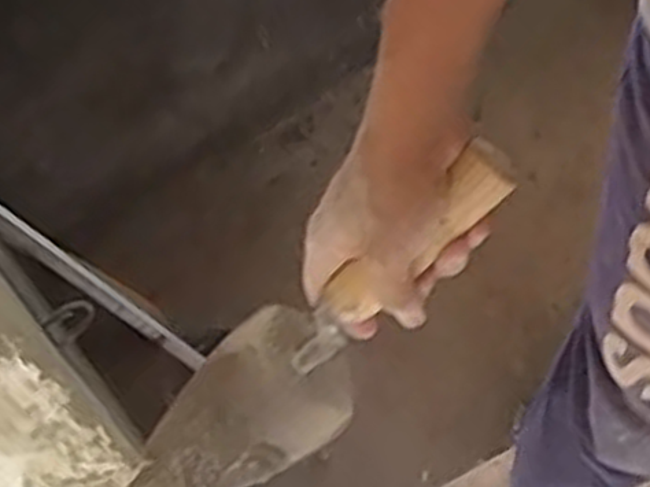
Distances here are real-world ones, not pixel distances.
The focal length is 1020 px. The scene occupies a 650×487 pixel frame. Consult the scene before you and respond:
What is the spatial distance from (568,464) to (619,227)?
258mm

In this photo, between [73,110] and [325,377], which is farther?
[73,110]

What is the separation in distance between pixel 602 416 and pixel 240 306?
1.990 m

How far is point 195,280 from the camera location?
251.8cm

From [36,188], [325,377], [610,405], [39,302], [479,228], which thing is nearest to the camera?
[479,228]

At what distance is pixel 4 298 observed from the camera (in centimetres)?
79.3

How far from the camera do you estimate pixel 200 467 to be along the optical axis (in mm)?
606

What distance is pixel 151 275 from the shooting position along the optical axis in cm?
242.7

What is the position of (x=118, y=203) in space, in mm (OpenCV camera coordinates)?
(-443, -84, 2313)

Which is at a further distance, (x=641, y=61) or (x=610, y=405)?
(x=610, y=405)

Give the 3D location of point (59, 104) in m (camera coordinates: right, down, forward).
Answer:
(-0.517, -0.271, 2.131)

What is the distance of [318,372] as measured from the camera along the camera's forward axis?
592mm

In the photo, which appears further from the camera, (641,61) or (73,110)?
(73,110)

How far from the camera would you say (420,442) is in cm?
215.0

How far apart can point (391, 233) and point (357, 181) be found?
3.1 centimetres

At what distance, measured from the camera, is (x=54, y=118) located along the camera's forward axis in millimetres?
2132

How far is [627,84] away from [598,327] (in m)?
0.173

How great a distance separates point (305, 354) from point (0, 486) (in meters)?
0.447

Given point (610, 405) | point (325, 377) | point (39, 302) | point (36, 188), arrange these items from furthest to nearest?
1. point (36, 188)
2. point (39, 302)
3. point (610, 405)
4. point (325, 377)

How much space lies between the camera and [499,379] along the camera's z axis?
87.57 inches

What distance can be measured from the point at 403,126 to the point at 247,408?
8.25 inches

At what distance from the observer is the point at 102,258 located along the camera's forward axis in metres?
2.319

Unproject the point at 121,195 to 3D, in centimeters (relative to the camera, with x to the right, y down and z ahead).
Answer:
(-43.7, -10.2, 231.5)
